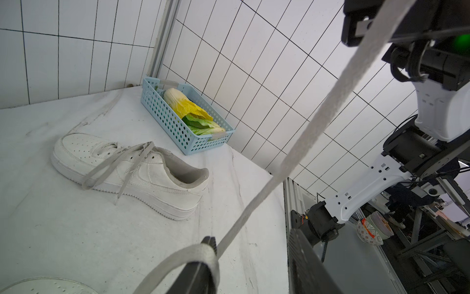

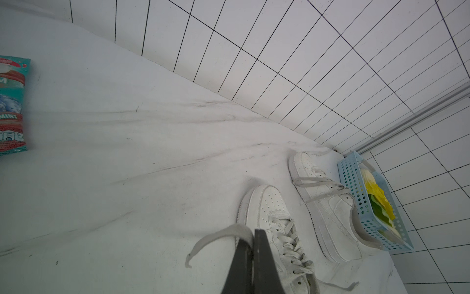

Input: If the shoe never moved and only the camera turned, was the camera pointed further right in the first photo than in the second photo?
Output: yes
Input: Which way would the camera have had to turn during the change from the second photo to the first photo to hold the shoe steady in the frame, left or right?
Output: left
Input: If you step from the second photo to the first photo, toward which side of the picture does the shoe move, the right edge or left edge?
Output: left edge
